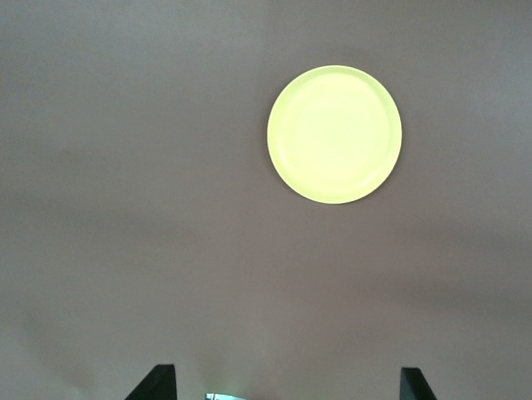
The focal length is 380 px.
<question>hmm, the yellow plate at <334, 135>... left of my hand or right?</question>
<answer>right</answer>
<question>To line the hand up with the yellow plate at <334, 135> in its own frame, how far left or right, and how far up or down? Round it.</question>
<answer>4 centimeters to the right, then 16 centimeters up</answer>
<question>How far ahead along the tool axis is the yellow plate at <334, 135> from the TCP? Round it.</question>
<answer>around 39 centimeters</answer>
